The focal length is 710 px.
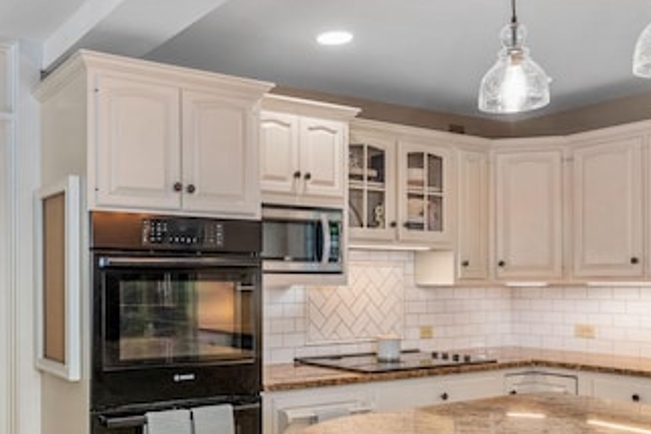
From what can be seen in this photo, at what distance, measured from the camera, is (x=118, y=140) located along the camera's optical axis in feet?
9.08

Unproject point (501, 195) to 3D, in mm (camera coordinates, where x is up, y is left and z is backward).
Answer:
(117, -1077, -4703)

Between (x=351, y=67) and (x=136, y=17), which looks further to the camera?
(x=351, y=67)

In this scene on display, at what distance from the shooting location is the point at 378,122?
167 inches

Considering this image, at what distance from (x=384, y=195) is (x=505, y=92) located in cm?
197

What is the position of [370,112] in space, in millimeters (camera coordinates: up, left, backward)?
(627, -252, -4548)

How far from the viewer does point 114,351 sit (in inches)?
104

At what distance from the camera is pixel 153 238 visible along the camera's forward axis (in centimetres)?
278

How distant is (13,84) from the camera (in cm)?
324

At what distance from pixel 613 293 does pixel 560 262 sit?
410 millimetres

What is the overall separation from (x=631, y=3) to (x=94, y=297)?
2491 mm

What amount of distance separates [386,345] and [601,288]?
1.56m

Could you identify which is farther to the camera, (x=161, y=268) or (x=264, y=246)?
(x=264, y=246)

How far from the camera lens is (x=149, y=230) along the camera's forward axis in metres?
2.78

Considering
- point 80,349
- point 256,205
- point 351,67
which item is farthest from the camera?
point 351,67

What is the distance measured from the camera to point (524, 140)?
470 centimetres

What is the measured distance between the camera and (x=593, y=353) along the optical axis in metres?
4.71

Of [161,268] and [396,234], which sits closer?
[161,268]

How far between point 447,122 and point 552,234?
3.27 feet

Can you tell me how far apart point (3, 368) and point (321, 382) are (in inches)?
58.3

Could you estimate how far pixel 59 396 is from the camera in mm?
2890

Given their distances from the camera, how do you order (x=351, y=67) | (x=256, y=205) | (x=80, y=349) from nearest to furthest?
(x=80, y=349) → (x=256, y=205) → (x=351, y=67)

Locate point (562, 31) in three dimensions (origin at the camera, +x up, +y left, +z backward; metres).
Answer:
(0.83, -1.06, -3.57)
